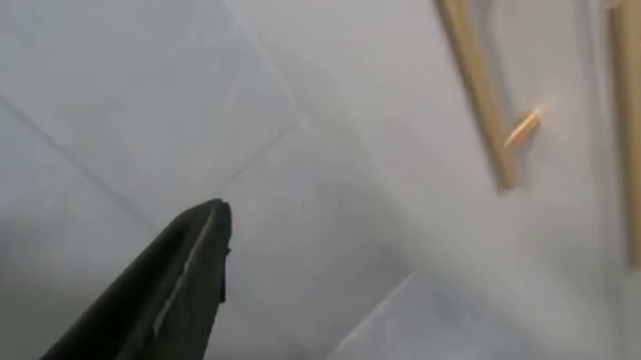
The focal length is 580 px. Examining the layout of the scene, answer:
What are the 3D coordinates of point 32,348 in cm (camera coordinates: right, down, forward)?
(-30.1, 18.1, 65.9)

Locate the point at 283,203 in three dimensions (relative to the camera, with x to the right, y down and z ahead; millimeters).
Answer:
(-43, 30, 742)

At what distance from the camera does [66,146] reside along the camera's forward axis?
58.8 cm

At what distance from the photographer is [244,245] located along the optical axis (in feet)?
2.422

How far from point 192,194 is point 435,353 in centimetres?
42.2

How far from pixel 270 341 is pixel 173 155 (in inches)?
12.84

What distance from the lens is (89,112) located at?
587 mm

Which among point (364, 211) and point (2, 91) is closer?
point (2, 91)

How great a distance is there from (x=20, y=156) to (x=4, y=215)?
59 mm

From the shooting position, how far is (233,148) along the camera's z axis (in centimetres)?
67.6

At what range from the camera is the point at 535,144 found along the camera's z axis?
1.135 feet

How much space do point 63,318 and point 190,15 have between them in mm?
346

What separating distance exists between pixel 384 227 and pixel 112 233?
0.364m

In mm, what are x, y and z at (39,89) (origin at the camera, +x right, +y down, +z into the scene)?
(-239, -76, 560)

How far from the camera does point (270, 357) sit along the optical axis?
2.792ft

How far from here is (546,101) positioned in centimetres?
30.4

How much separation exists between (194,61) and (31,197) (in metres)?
0.199

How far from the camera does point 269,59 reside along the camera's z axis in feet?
2.123

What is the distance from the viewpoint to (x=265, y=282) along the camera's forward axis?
77.8 cm

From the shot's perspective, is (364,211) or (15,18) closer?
(15,18)
